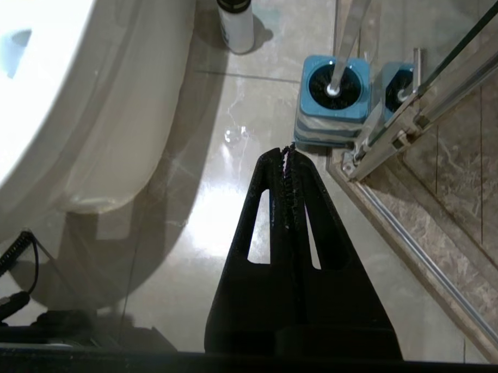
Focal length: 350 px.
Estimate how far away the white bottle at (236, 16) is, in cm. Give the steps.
Real size ≈ 5.8 cm
Edge pixels: (220, 18), (252, 16)
Size in pixels = √((252 - 220)² + (18 - 16)²) = 32 px
Depth = focal length × real size / size in pixels = 350 × 5.8 / 32 = 63.4 cm
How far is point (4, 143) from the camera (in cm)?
28.0
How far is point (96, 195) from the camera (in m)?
0.587
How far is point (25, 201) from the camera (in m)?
0.328
